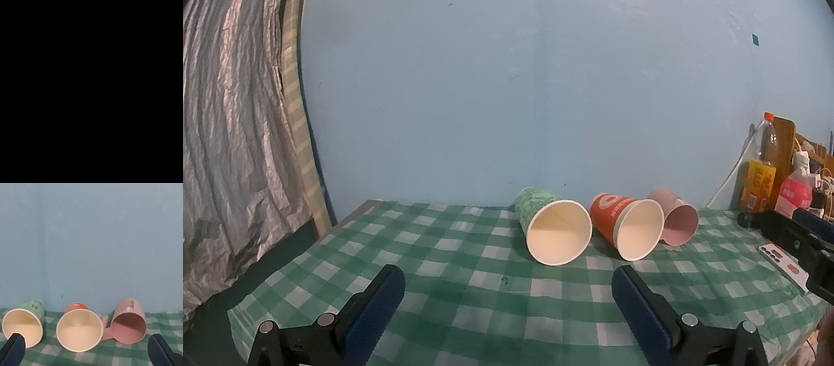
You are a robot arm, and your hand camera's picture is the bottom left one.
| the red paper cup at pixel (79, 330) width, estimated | 9 centimeters |
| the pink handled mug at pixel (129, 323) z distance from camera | 39 centimeters |
